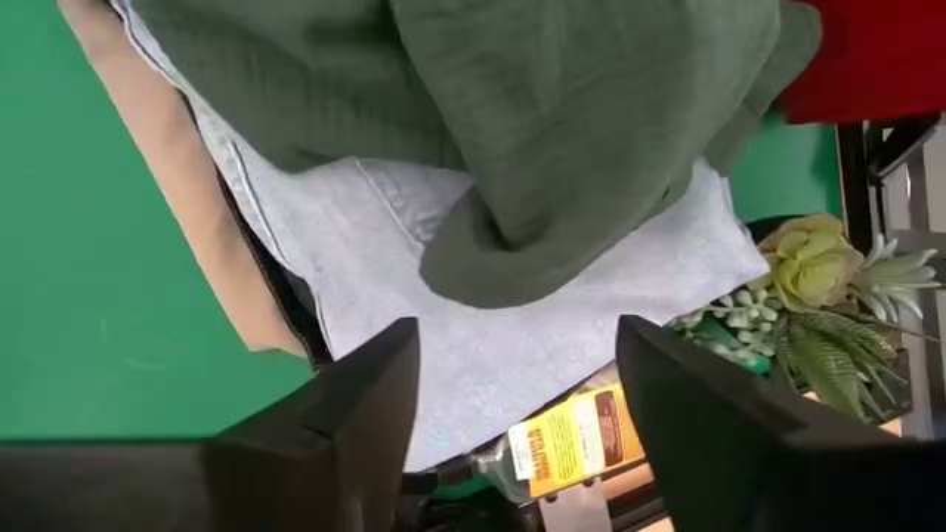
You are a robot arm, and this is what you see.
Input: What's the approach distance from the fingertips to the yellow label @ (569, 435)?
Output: About 6.2 in.
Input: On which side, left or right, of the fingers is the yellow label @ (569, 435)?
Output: I'm going with right.
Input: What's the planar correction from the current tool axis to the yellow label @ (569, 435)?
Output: Go 2.1 in to the right and 6.2 in down.
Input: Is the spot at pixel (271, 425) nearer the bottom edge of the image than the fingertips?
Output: Yes.
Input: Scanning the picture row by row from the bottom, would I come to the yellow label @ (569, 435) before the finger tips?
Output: Yes.
